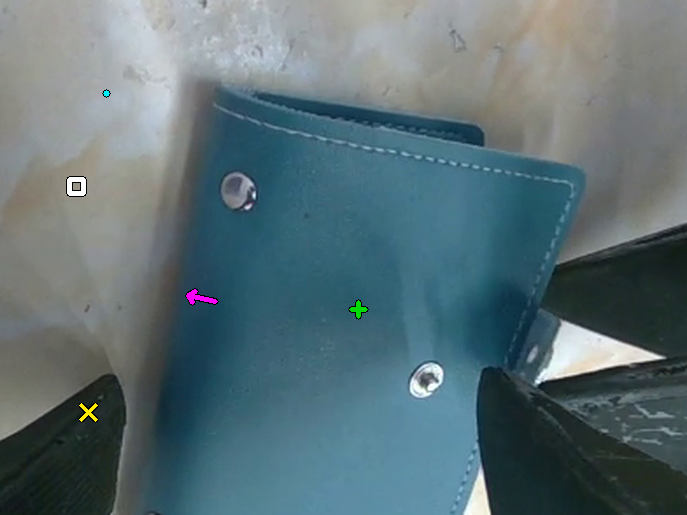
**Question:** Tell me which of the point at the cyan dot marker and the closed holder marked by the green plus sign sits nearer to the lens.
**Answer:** the point at the cyan dot marker

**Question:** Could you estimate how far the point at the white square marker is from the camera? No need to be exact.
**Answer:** 13 cm

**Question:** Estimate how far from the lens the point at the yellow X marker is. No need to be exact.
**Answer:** 12 cm

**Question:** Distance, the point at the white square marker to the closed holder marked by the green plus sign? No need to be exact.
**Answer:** 6 cm

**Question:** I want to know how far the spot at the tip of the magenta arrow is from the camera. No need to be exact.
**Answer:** 14 cm

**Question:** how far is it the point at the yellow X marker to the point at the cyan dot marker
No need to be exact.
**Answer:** 5 cm

